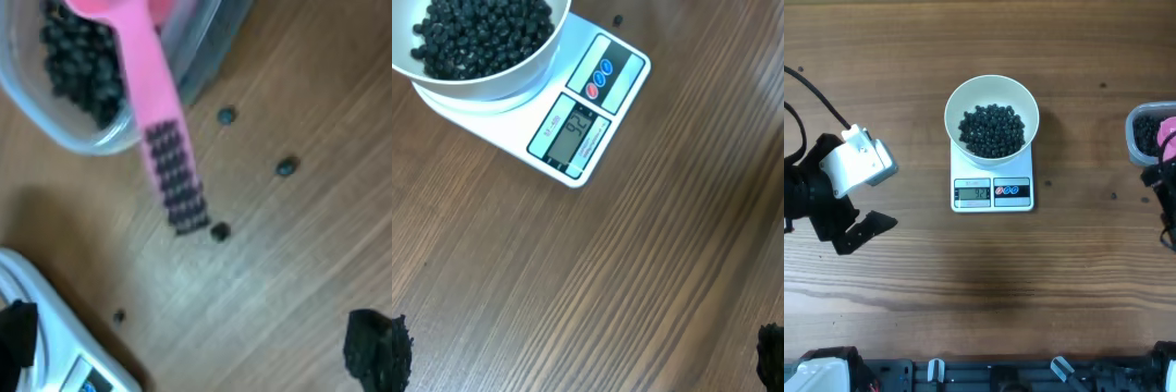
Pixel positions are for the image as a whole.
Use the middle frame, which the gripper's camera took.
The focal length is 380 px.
Q: How far does the hand need to go straight ahead to be even with the bowl near (459, 70) in cm? No need to be exact. Answer in a sentence.
A: Counting only the direction the gripper points, the bowl near (459, 70) is ahead of the jaw tips by 28 cm.
Q: How far forward of the tool tip is the scale near (586, 116), along the tool axis in cm? No need to be exact. Answer in a sentence.
A: Ignoring sideways offset, the scale near (586, 116) is ahead of the fingertips along the approach axis by 28 cm.
Q: On which side, left or right, of the fingers is the bowl near (459, 70)? Answer in a sentence.
A: The side of the gripper that the bowl near (459, 70) is on is the left.
Q: How big a vertical shift, in the end effector's frame, aims the gripper at the bowl near (459, 70) in cm? No need to be exact. Answer in a sentence.
A: Relative to where the jaws point in the wrist view, the bowl near (459, 70) is 4 cm up.
